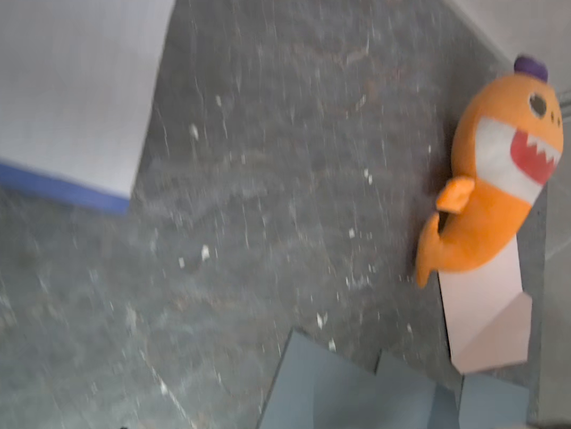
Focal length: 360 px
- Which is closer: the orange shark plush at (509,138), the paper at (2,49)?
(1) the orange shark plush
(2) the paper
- (2)
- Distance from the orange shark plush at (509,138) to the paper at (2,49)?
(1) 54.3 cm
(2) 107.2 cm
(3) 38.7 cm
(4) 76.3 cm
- (3)
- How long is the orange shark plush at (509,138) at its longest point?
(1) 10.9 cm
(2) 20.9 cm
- (2)
